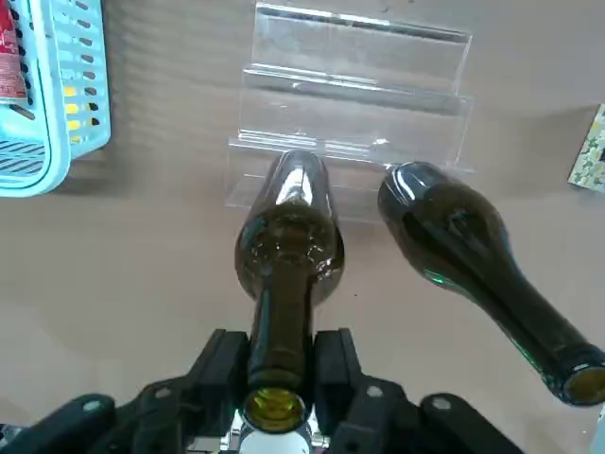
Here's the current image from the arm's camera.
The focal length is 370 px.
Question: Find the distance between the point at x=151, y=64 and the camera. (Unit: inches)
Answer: 20.2 in

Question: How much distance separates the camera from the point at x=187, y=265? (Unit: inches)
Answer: 24.5 in

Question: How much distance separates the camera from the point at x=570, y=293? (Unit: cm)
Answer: 64.4 cm

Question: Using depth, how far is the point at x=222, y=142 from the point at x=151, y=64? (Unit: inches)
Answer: 5.6 in

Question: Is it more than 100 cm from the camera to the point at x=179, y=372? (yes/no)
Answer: No

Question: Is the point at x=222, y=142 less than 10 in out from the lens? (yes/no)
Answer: No

